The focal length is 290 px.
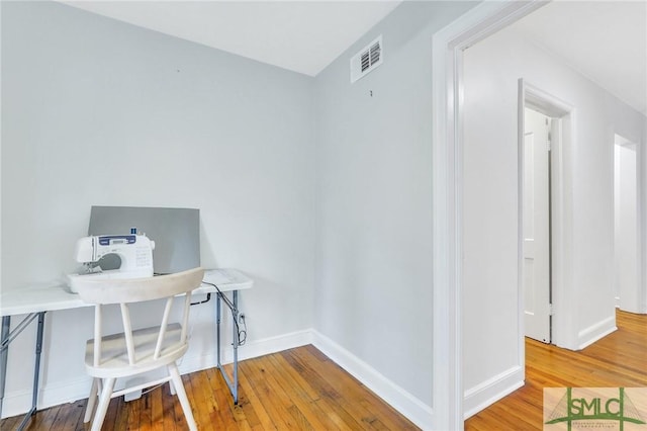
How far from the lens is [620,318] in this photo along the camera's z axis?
345cm

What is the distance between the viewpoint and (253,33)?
82.1 inches

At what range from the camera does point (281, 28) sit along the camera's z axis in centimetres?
203

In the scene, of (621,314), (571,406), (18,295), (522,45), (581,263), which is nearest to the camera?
(18,295)

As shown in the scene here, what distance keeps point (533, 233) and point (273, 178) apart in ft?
8.19

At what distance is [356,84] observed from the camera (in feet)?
7.10

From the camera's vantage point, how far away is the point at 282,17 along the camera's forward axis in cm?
192

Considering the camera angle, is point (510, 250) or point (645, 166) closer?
point (510, 250)

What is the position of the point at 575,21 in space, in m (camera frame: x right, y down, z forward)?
(1.74, -1.34, 2.00)

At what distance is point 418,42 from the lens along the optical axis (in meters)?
1.64

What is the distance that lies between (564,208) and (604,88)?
4.94 feet

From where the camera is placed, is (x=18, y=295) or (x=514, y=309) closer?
(x=18, y=295)

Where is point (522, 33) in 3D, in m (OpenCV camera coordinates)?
(1.46, -1.33, 2.12)

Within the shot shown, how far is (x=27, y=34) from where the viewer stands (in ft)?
5.64

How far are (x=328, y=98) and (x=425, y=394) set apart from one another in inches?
89.3

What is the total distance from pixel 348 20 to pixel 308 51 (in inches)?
18.3

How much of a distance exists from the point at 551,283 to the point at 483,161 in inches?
64.7

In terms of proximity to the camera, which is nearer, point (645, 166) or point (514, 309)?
point (514, 309)

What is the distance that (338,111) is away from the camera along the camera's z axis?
238 cm

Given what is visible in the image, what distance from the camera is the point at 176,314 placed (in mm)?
2111

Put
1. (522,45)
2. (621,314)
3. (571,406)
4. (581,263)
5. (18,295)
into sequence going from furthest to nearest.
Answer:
(621,314) > (581,263) > (522,45) > (571,406) > (18,295)

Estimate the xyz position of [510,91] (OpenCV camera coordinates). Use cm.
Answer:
(130, -86, 202)

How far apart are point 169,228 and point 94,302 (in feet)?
2.85
